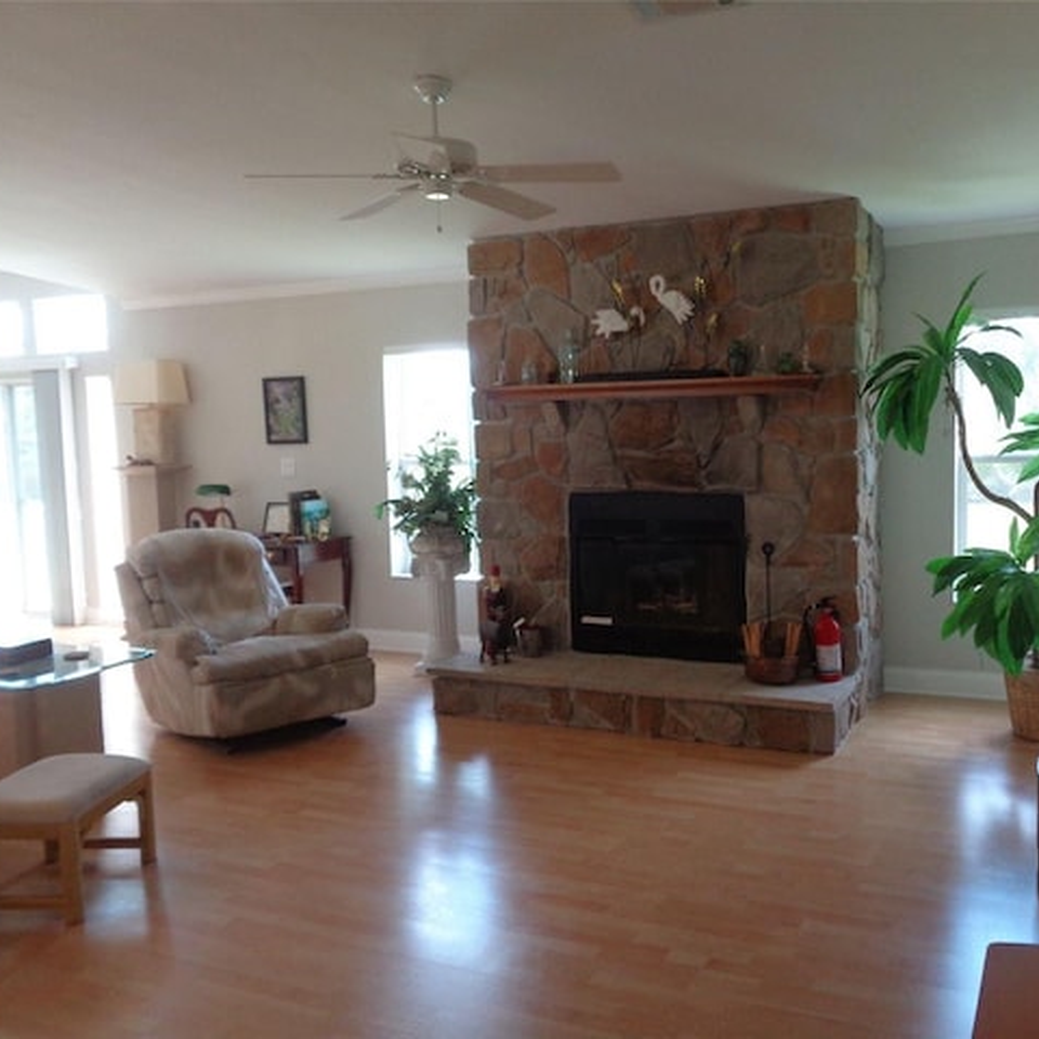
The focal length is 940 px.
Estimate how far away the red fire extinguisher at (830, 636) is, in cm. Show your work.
Edge pixels: (828, 600), (830, 681)
Physical span ≈ 37.2 cm
Apparent span = √((830 − 828)² + (681 − 600)²) = 81 px
Depth = focal length × physical span / apparent span = 940 × 37.2 / 81 = 431.7 cm
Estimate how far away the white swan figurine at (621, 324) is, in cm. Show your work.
Edge pixels: (592, 326), (645, 313)
Physical span ≈ 27.5 cm
Apparent span = √((645 − 592)² + (326 − 313)²) = 55 px
Depth = focal length × physical span / apparent span = 940 × 27.5 / 55 = 470.0 cm
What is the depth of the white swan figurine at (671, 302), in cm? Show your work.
Edge pixels: (650, 277), (691, 318)
Physical span ≈ 28.3 cm
Apparent span = √((691 − 650)² + (318 − 277)²) = 58 px
Depth = focal length × physical span / apparent span = 940 × 28.3 / 58 = 458.7 cm
